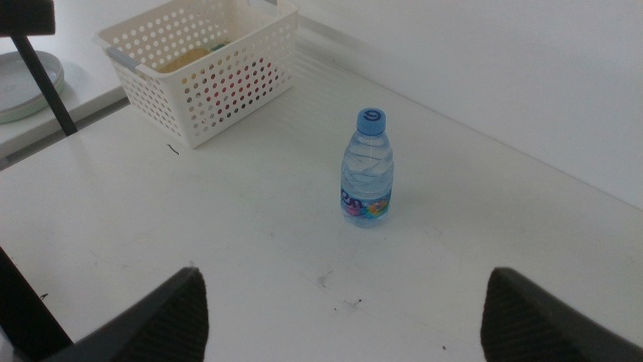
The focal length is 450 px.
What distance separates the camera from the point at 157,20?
2.378ft

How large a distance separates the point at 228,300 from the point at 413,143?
1.218 feet

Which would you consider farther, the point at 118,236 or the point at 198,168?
the point at 198,168

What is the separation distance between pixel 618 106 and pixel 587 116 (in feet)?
0.137

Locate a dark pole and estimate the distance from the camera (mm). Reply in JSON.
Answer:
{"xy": [42, 76], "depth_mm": 635}

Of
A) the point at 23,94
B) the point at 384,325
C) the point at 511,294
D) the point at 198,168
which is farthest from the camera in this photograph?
the point at 23,94

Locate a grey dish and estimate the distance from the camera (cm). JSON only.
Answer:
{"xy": [20, 80], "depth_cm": 78.4}

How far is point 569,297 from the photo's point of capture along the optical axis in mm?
531

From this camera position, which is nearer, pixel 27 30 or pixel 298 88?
pixel 27 30

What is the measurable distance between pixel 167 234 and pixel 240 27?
1.421 ft

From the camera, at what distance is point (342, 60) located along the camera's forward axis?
0.880m

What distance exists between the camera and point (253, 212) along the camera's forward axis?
61.4 centimetres

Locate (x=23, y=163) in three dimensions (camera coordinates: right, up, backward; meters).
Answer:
(-0.445, 0.025, -0.682)

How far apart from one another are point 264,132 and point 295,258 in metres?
0.243

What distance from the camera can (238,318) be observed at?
1.674 ft

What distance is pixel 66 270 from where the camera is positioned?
55.5 cm

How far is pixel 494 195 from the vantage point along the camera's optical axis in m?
0.643

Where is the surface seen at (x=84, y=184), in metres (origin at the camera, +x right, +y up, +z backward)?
(-0.338, -0.006, -0.652)

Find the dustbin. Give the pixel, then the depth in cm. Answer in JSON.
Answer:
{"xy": [201, 96], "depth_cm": 64.6}

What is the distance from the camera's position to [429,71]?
74.7 centimetres
